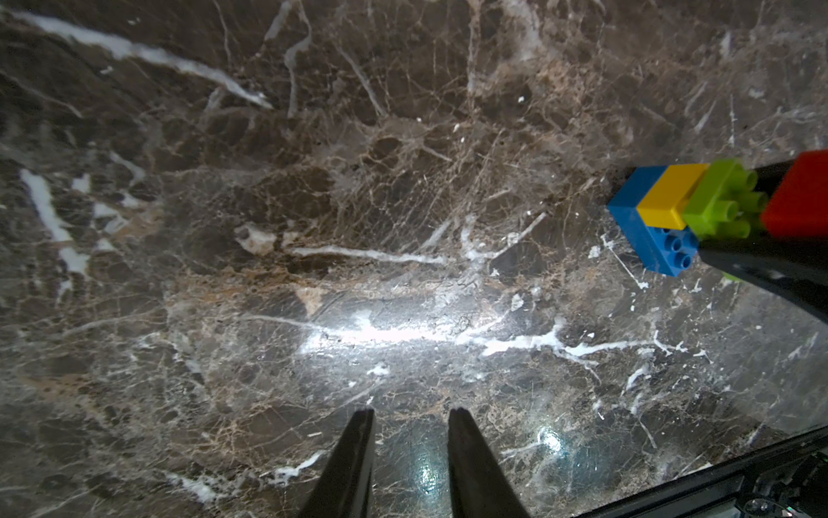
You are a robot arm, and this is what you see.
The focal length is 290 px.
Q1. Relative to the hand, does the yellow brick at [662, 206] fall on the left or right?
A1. right

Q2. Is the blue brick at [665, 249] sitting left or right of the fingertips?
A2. right

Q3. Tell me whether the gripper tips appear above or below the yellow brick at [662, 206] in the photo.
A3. below

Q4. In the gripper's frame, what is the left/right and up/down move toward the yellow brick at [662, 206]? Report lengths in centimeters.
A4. 13.7 centimeters to the right, then 4.1 centimeters up

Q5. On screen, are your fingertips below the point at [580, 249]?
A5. yes

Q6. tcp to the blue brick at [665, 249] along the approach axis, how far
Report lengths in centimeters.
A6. 10.0 centimeters

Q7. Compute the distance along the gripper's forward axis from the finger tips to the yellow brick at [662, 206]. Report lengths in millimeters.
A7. 90 millimeters

